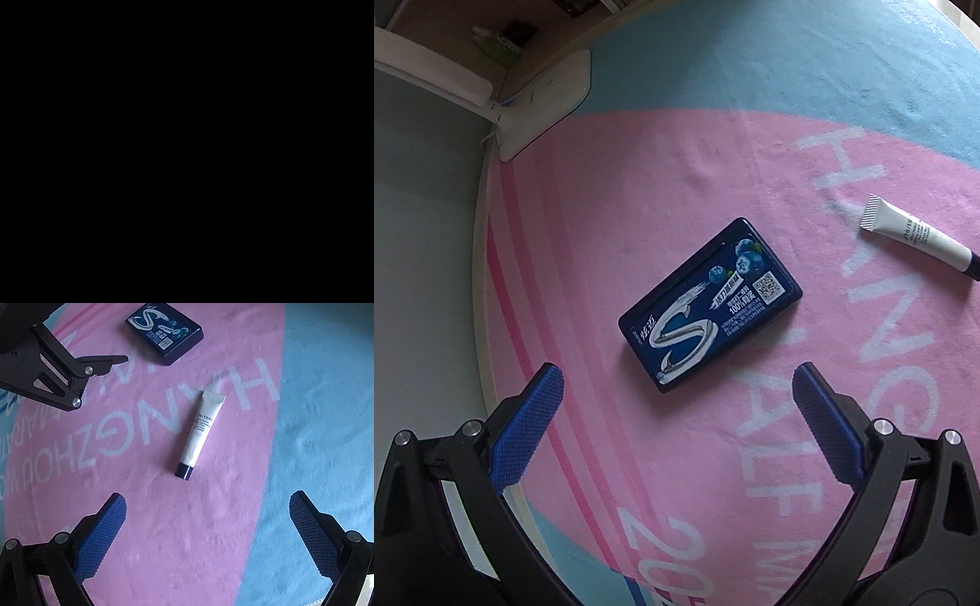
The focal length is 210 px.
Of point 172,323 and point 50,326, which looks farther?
point 50,326

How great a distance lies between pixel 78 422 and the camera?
21.5 cm

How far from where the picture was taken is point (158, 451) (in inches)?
7.22

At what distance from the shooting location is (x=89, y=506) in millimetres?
198

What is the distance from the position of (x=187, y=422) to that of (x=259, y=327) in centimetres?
12.6

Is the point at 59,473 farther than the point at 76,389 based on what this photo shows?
Yes

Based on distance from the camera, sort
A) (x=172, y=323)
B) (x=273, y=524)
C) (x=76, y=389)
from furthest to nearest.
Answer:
(x=172, y=323)
(x=273, y=524)
(x=76, y=389)

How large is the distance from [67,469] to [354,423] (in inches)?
11.94

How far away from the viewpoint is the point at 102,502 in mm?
193

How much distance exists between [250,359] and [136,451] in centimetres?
13.7

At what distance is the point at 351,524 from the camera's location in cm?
13.0

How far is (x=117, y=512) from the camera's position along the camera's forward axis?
0.10 m

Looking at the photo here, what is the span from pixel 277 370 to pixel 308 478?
100 mm

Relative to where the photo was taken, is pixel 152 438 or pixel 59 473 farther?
pixel 59 473

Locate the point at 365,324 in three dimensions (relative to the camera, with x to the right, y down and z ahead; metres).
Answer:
(0.212, -0.155, 0.138)

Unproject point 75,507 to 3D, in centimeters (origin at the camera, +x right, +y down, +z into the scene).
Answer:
(-12.6, 6.1, 20.3)

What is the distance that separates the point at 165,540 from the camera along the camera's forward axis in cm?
17.2

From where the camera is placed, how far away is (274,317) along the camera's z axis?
0.556 ft

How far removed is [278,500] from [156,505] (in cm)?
10.3

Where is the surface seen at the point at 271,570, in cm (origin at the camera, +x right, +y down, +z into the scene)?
(6.8, 10.1, 14.5)

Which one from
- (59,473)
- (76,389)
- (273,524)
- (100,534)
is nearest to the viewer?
(100,534)

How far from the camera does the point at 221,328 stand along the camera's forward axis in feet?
0.60

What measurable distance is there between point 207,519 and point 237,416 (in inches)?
3.57
